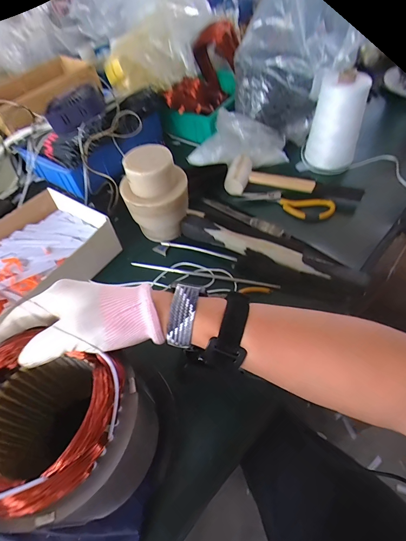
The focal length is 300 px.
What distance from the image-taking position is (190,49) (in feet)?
2.738

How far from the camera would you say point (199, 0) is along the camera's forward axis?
3.073ft

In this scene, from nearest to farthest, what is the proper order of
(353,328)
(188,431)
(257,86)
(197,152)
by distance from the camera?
(353,328) → (188,431) → (257,86) → (197,152)

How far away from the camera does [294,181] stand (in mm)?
612

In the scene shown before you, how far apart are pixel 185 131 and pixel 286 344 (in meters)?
0.664

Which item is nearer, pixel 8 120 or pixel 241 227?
pixel 241 227

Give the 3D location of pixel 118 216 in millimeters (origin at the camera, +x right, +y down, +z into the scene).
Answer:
(-173, -112, 628)

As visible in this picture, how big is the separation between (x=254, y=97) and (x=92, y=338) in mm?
616

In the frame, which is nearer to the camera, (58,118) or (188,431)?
(188,431)

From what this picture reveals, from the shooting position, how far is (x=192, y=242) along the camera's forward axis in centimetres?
55.9

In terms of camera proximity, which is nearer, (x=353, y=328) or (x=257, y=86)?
(x=353, y=328)

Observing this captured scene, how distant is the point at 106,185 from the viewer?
684 mm

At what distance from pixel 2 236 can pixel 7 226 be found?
2.0cm

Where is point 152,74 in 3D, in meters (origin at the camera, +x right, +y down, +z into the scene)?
(-0.135, -0.523, 0.811)

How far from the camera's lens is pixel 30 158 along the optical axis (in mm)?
651

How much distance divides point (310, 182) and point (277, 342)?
433 millimetres

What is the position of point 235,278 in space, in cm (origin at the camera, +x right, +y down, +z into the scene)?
(5.4, 1.4, 50.6)

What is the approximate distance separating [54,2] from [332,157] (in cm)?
119.8

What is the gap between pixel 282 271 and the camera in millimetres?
495

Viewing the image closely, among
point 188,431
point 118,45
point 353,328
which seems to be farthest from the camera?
point 118,45

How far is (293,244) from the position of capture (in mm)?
527

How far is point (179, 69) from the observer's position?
0.836 meters

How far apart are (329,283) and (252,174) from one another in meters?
0.301
